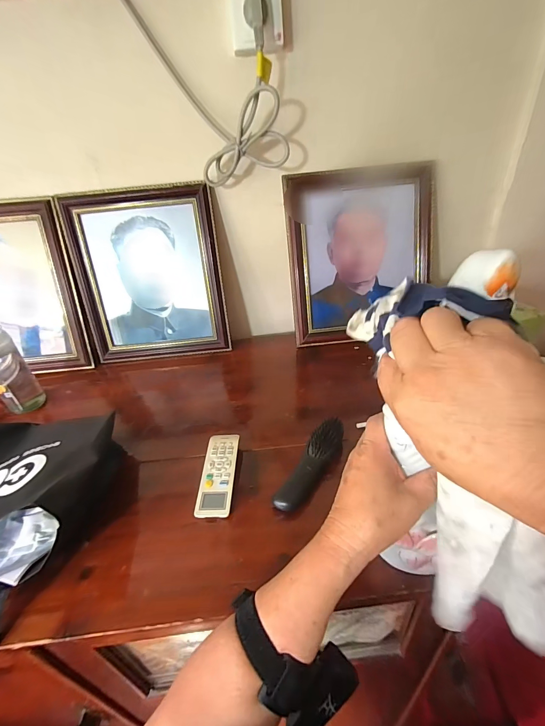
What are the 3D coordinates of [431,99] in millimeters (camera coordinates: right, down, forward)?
(349, -579, 708)

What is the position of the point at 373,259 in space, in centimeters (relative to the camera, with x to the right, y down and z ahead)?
(23.5, -24.1, 75.0)

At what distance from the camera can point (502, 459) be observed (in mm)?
162

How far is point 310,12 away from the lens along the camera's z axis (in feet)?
2.146

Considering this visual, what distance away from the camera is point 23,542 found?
41.2cm

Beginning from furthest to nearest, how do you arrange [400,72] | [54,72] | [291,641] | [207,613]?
[400,72] > [54,72] > [207,613] > [291,641]

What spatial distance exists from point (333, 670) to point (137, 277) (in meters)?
0.757

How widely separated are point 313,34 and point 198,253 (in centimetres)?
51.2

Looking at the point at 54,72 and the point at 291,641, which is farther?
the point at 54,72

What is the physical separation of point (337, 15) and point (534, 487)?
3.047ft

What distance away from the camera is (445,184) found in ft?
2.501

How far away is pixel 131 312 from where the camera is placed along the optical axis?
770mm

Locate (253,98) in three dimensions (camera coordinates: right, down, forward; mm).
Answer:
(-33, -465, 567)

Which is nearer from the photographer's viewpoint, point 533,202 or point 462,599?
point 462,599

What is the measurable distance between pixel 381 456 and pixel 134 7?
0.822 m

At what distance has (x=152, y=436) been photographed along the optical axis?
24.05 inches

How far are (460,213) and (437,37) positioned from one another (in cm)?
34.8

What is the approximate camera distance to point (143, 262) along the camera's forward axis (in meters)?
0.739

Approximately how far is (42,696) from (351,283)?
1.343m

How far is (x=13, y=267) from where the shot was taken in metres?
0.756

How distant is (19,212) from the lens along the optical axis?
71.3 centimetres

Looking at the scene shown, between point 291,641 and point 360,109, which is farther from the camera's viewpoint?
point 360,109

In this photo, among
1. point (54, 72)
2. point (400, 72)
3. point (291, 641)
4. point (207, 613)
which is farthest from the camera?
point (400, 72)
